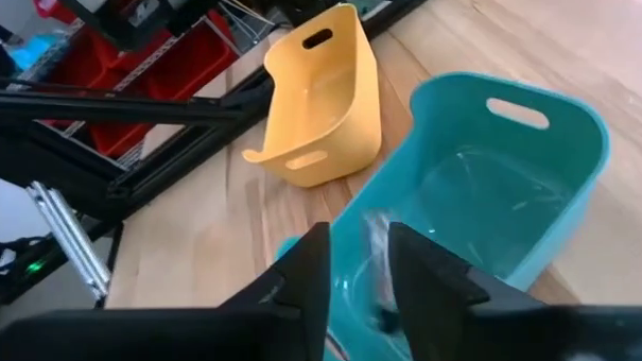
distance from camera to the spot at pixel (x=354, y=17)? Estimated at 31.2 cm.
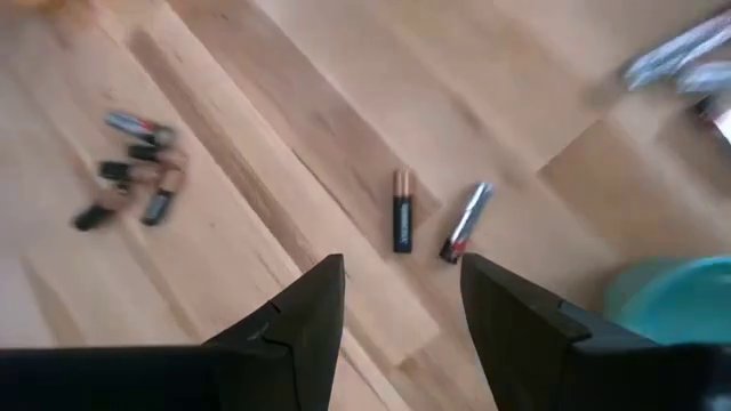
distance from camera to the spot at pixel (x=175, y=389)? Estimated at 3.6 cm.
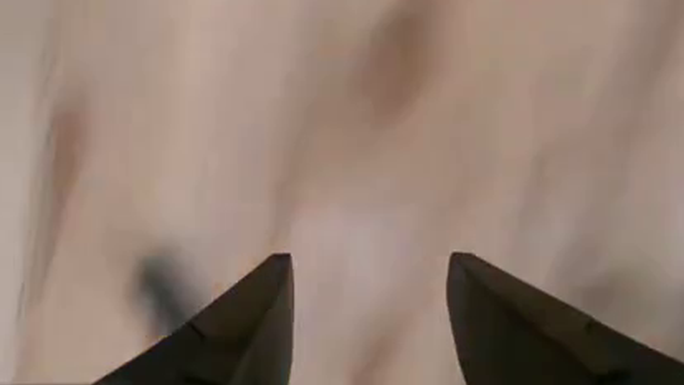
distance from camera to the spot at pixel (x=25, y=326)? Estimated at 19.8 cm.
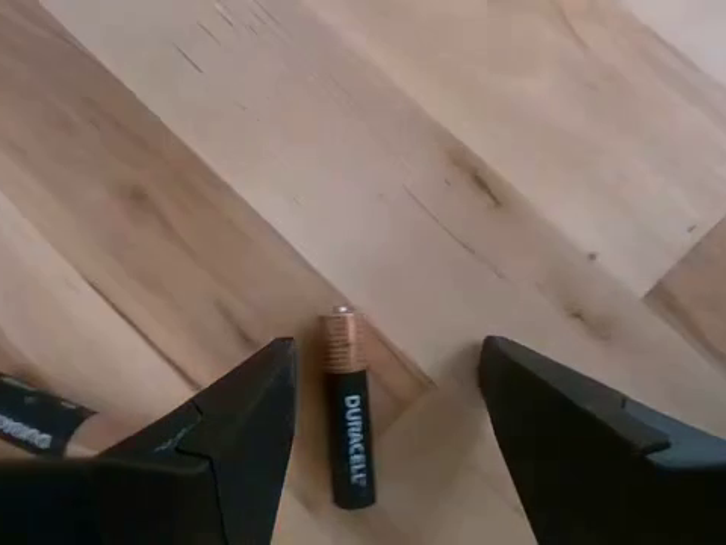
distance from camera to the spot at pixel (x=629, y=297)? Estimated at 10.6 cm.
